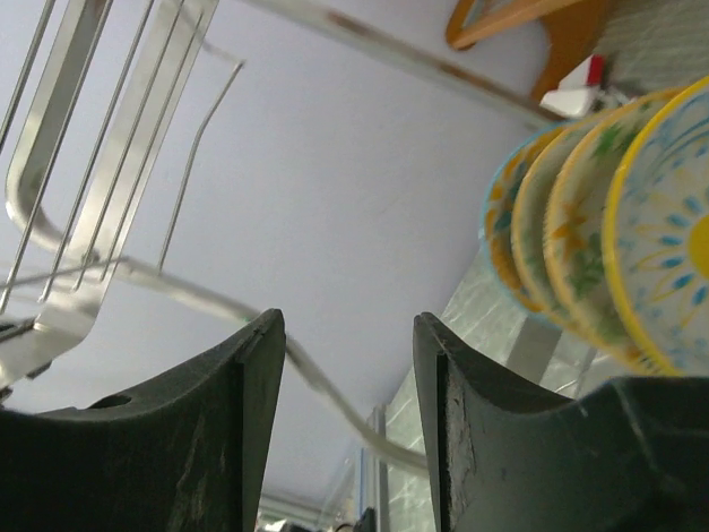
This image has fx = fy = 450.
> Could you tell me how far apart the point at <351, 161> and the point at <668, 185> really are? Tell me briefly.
It's about 49.3 centimeters.
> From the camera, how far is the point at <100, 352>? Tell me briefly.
Roughly 78.2 centimeters.
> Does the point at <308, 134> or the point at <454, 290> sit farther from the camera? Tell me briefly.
The more distant is the point at <454, 290>.
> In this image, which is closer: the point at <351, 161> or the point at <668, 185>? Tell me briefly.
the point at <668, 185>
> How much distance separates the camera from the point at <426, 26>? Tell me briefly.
Estimated at 55.1 centimeters.
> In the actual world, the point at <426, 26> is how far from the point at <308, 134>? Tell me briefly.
~20.4 centimeters
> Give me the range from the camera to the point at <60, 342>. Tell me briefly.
26.1 centimeters from the camera.
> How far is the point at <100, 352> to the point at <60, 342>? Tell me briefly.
I get 59.7 centimeters.
